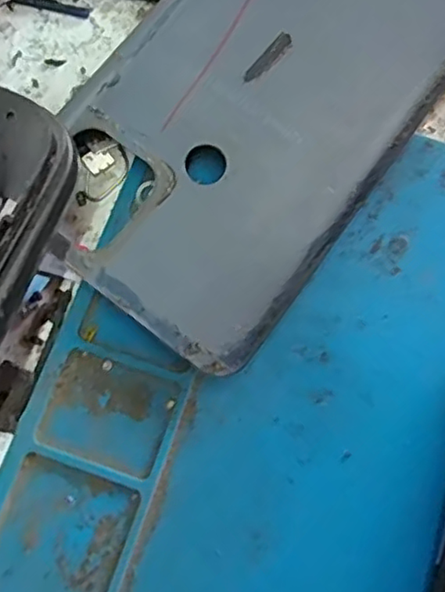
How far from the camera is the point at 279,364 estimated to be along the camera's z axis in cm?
14.3

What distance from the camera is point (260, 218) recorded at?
142mm

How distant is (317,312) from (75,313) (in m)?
0.06

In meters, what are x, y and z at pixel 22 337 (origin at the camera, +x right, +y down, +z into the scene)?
(-0.047, 0.009, 0.147)

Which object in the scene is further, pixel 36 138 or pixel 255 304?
pixel 255 304

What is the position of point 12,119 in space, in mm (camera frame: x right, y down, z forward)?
(-39, -34, 112)

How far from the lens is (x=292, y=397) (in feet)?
0.46

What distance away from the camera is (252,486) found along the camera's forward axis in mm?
138

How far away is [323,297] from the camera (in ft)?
0.48

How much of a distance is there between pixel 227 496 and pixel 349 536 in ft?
0.09

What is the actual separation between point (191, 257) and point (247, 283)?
1.5cm

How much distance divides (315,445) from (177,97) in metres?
0.09

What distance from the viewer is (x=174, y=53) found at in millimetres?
147

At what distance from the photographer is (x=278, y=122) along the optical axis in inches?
5.67

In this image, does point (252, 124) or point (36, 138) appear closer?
point (36, 138)

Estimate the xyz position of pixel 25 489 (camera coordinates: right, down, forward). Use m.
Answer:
(-0.042, 0.041, 0.141)

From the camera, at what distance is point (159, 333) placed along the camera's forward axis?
0.455ft

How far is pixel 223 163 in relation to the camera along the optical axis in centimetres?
14.4

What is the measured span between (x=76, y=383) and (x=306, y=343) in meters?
0.05
